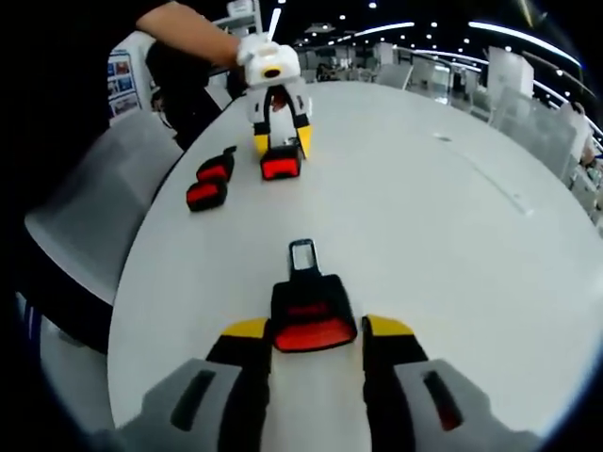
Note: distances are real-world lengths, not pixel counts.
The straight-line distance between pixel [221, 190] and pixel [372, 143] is 10.7 inches.
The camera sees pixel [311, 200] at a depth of 8.9 inches.
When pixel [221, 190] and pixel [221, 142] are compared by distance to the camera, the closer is pixel [221, 190].
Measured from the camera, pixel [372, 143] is 12.9 inches away.
